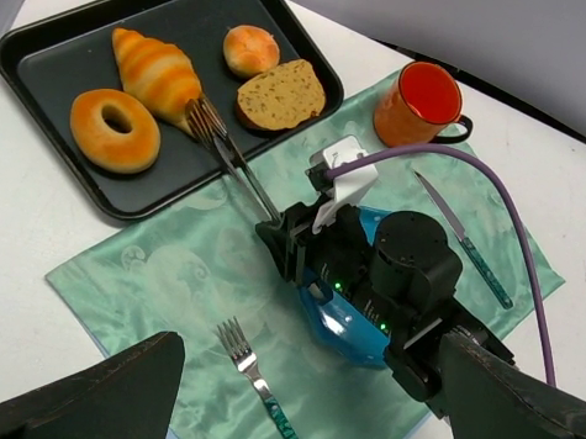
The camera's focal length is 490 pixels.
required jaw opening for the round bun at (115, 131) - 9 cm
the croissant at (156, 70) depth value - 52 cm
the green cloth at (189, 268) distance to camera - 53 cm
